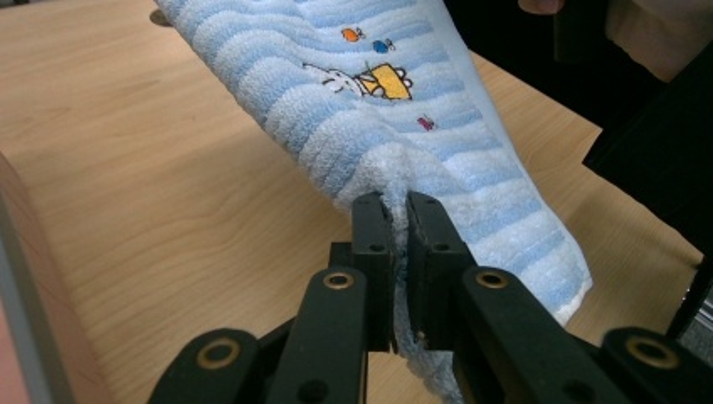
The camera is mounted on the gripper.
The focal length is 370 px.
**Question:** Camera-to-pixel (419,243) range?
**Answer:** 8.6 cm

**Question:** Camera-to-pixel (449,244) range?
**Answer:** 8.0 cm

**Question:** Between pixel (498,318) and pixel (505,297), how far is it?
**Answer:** 0.7 cm

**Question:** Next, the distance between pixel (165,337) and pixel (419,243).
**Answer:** 17.1 cm

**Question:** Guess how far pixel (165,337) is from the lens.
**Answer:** 19.4 cm

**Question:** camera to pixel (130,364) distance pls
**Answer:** 18.4 cm

